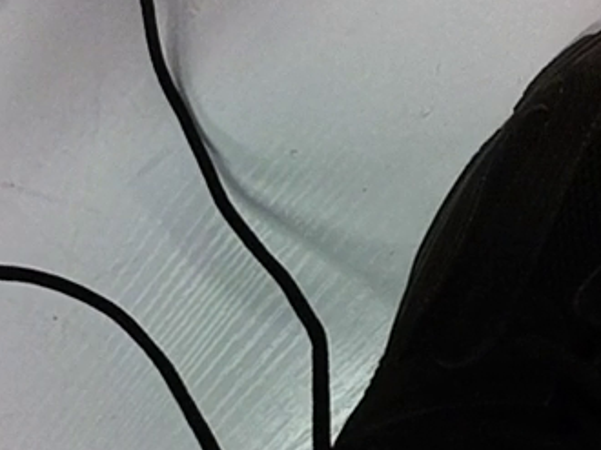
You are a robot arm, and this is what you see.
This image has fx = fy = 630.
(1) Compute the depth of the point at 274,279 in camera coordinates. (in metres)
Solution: 0.193
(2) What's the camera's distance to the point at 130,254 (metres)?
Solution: 0.211
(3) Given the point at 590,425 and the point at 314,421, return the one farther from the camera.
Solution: point at 314,421
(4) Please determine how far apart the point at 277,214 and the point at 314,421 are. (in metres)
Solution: 0.066
